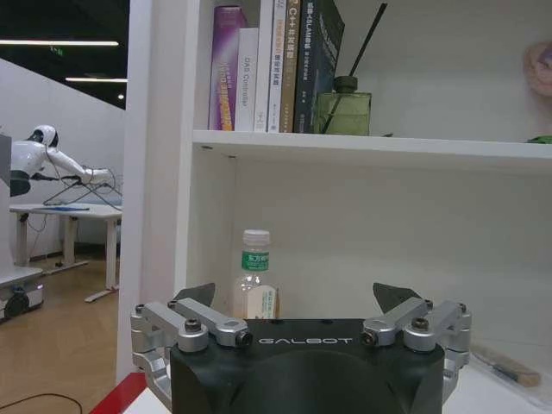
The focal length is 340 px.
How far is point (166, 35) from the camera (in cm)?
74.4
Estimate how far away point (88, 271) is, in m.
3.73
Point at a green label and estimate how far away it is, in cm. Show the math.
Location: (255, 262)
Edges: (241, 260), (267, 262)
Apparent size = √((267 − 241)² + (262 − 260)²) = 26 px
True size ≈ 3.8 cm
Distance = focal length × true size ÷ apparent size = 340 × 3.8 ÷ 26 = 49.7 cm
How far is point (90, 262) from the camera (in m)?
4.12
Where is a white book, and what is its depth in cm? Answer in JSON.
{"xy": [247, 34], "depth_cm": 52.3}
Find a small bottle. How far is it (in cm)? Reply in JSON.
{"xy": [351, 116], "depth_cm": 55.7}
